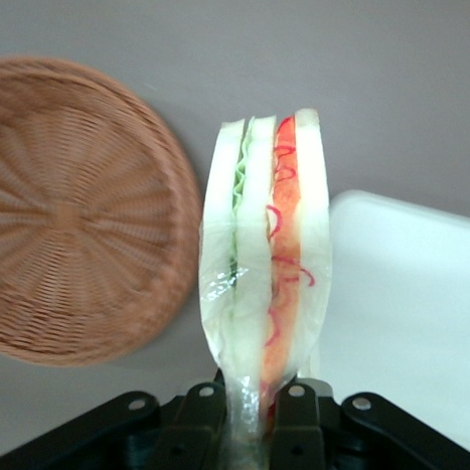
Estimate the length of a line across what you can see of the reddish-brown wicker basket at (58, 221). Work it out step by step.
True size ≈ 28.2 cm
Edge pixels: (84, 67), (84, 364)
Apparent size = 364 - 67 = 297 px
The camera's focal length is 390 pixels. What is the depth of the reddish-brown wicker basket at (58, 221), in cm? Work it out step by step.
Depth = focal length * true size / apparent size = 390 * 28.2 / 297 = 37.0 cm
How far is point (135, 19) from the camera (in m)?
0.386
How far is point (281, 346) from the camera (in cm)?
12.3
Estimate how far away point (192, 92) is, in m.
0.396
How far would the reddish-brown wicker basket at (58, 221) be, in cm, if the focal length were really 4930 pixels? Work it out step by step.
Depth = focal length * true size / apparent size = 4930 * 28.2 / 297 = 468.1 cm
